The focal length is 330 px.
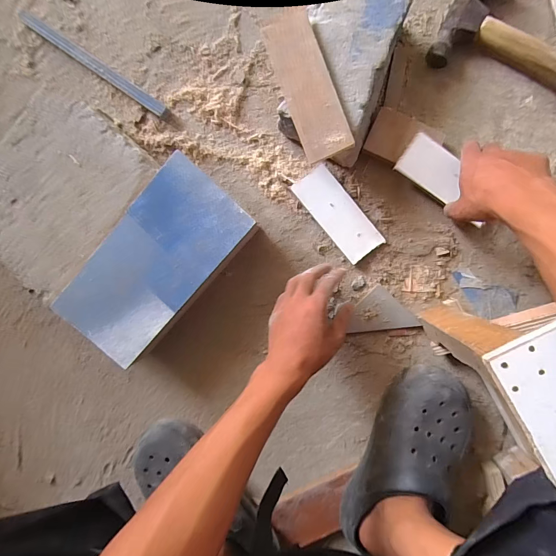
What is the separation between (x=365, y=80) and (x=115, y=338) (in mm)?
459

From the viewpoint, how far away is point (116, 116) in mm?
497

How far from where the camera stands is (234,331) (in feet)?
1.67

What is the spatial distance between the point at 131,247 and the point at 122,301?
74mm

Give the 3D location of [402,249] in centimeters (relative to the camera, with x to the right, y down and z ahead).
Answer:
(18.1, -4.2, 47.6)

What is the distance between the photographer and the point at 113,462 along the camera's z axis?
539 mm

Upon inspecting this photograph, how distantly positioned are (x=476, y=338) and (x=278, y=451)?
350mm

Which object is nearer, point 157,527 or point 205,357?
point 157,527

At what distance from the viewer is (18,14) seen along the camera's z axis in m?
0.49

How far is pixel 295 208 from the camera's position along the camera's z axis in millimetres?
484

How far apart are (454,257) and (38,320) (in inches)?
25.68

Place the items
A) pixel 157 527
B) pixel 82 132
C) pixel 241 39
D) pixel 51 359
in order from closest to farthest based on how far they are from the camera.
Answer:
pixel 157 527, pixel 82 132, pixel 241 39, pixel 51 359

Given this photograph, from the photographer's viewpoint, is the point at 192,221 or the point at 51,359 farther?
the point at 51,359

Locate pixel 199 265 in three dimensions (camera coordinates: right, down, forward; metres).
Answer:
(-0.102, -0.017, 0.426)

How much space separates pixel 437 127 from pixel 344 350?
347 millimetres

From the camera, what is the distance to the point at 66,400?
0.54m

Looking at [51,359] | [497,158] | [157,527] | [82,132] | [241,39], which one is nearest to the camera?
[157,527]

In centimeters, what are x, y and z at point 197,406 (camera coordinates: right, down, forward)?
(-12.8, 20.4, 52.0)

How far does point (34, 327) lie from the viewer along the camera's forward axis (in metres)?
0.53

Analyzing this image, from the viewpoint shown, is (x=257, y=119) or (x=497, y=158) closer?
(x=497, y=158)

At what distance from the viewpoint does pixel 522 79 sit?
17.70 inches

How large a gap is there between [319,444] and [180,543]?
0.31 metres

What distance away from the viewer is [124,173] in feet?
1.41
